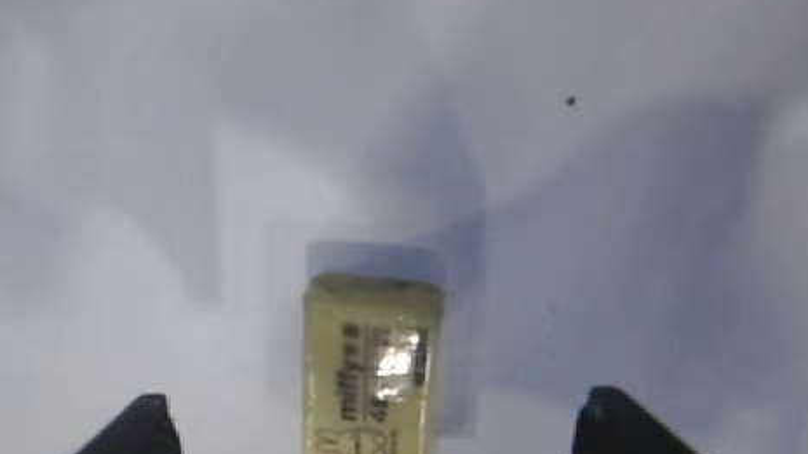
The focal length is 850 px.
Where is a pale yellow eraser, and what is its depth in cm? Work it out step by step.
Location: (371, 329)
Opposite edges: (306, 373), (433, 383)
Size in the image = √((433 − 306)² + (383 − 373)²) = 127 px
Actual size ≈ 2.0 cm
Distance = focal length × actual size ÷ size in the image = 850 × 2.0 ÷ 127 = 13.4 cm
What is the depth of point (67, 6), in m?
0.131
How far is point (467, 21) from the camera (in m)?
0.124
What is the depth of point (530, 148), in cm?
12.9
